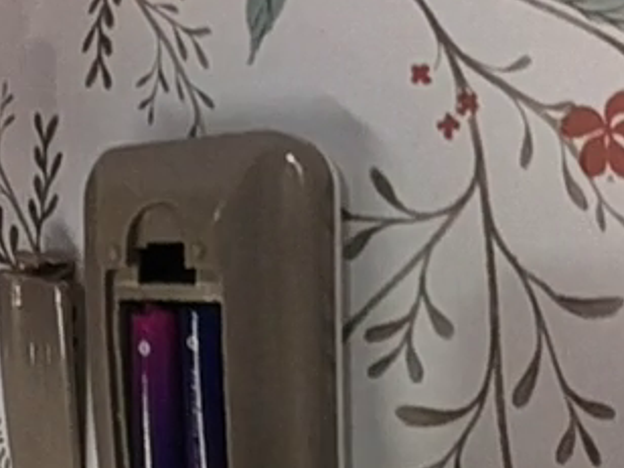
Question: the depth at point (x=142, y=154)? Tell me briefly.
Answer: Close to 4.6 in.

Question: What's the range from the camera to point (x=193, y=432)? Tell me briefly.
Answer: Depth: 4.3 in.

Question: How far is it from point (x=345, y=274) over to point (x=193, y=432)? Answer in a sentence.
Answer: My estimate is 1.5 in.

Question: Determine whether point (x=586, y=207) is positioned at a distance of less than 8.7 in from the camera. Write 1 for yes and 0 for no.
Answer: 1

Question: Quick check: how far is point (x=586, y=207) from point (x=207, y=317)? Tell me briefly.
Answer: Close to 2.5 in.

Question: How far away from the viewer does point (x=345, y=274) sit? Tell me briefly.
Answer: 4.8 in or so.

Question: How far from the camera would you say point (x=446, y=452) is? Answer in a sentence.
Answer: I'd say 4.4 in.

